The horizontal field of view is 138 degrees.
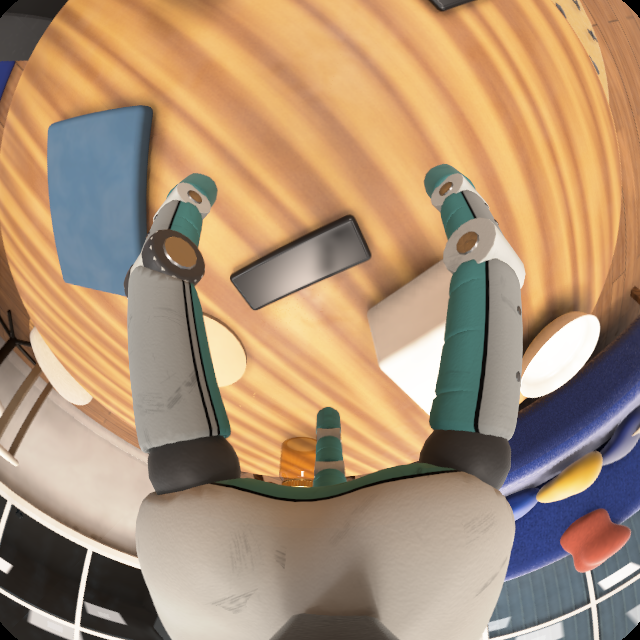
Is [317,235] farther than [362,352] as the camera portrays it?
No

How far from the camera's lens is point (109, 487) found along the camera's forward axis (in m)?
1.338

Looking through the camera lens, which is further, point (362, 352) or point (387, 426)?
point (387, 426)

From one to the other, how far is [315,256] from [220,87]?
18.5 cm

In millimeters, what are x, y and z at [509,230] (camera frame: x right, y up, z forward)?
(209, 98, 229)

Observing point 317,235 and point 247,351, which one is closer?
point 317,235

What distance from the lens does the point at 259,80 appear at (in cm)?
15.3

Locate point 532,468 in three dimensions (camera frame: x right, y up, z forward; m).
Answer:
(0.999, -0.698, 0.823)

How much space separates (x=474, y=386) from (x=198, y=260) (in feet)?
0.231

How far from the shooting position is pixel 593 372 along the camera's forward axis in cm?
78.8

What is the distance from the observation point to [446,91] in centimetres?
15.3

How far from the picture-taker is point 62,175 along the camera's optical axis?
6.11 inches

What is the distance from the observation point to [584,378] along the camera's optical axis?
0.818 m

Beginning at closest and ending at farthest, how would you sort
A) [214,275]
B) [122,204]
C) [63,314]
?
[122,204], [214,275], [63,314]

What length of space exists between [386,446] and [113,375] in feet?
1.823

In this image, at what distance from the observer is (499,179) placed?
0.197 metres

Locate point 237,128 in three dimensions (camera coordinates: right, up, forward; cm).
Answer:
(-7.1, 16.5, 17.9)

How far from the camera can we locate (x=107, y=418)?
4.866 feet

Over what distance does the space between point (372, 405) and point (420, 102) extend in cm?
40.3

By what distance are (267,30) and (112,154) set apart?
0.176m

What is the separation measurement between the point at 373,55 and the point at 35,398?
2.669 meters

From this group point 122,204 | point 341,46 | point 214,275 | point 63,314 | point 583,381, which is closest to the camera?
point 341,46

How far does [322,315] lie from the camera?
11.74 inches
